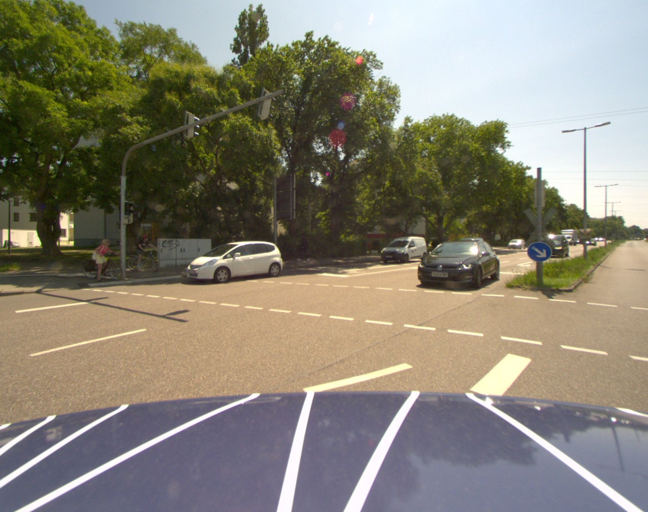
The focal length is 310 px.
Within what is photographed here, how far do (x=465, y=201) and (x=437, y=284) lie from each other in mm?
47174

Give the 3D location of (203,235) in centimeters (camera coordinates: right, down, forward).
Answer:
(-717, -120, 1801)

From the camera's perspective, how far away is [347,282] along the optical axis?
38.1 feet

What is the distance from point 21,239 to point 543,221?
312ft

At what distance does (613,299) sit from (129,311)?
12.2 metres

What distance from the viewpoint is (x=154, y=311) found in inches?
286

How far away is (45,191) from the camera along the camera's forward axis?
20411mm

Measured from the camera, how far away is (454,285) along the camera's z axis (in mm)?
10558

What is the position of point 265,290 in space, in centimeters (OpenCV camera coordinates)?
(-194, 112, 1015)

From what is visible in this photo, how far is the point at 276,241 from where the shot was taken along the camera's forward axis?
20.0m

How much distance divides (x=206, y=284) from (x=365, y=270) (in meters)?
8.11

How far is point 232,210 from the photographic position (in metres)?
18.9

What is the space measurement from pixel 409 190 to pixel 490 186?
18.7m

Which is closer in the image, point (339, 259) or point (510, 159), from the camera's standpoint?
point (339, 259)

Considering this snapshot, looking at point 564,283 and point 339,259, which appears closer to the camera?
point 564,283

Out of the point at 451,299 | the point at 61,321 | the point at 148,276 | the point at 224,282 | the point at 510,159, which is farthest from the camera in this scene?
the point at 510,159

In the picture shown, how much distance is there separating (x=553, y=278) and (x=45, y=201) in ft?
96.6

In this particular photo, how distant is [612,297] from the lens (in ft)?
29.4

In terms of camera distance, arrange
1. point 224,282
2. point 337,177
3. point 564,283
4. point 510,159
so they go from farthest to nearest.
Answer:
1. point 510,159
2. point 337,177
3. point 224,282
4. point 564,283

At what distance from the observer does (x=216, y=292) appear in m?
9.83

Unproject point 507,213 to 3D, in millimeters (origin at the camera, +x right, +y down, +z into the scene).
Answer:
(34457, -8168, 59653)

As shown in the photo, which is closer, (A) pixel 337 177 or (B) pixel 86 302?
(B) pixel 86 302

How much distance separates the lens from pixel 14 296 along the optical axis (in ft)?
30.1
